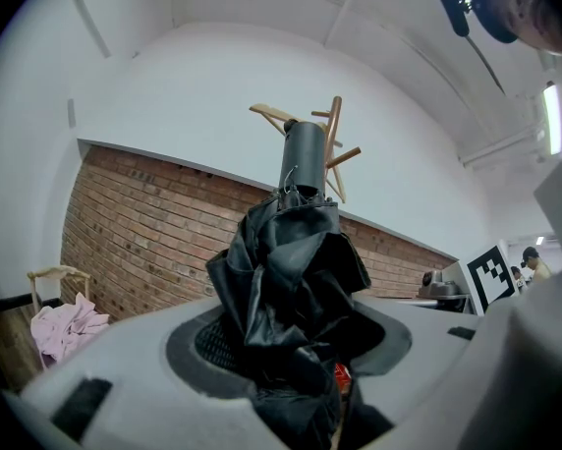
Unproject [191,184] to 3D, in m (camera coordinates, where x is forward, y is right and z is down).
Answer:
(0.727, -0.490, -0.218)

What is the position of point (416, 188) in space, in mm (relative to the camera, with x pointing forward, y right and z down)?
(814, 972, -261)

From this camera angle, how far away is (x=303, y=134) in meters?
0.10

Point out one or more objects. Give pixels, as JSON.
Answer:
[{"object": "umbrella", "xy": [284, 272]}]

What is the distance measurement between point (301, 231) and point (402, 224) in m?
1.01

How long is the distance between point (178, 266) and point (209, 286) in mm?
195

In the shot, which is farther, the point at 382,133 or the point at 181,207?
the point at 382,133

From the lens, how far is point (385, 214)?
744 millimetres

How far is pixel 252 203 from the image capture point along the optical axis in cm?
77.0

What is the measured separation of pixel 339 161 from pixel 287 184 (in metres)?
0.31

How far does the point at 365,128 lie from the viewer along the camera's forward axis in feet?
2.54

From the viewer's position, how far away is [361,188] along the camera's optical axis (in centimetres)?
72.8

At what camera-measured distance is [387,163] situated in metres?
0.78

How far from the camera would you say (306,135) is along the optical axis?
0.335 feet

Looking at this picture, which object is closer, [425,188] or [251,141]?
[251,141]

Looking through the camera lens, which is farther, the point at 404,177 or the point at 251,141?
the point at 404,177

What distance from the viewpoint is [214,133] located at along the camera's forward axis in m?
0.63

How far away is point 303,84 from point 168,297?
150.9 centimetres
